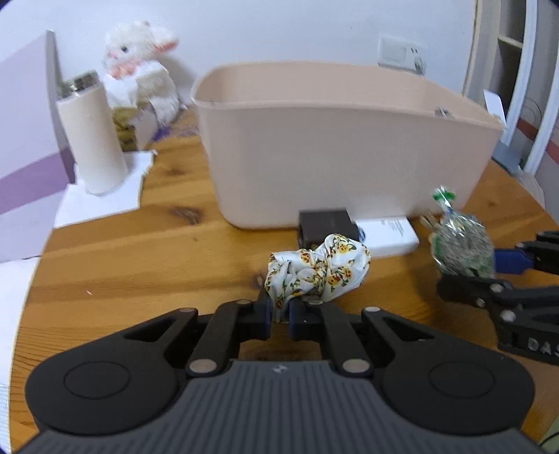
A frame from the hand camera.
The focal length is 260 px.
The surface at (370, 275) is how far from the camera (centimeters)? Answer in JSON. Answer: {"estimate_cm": 20.5}
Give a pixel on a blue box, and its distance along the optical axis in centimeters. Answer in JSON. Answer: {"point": null, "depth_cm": null}
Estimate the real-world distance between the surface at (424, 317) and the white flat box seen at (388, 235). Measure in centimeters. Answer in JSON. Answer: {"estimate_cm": 7.7}
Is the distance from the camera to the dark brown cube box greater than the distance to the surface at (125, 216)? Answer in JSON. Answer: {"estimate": false}
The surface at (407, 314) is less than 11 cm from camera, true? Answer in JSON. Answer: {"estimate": false}
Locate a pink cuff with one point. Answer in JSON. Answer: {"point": null}
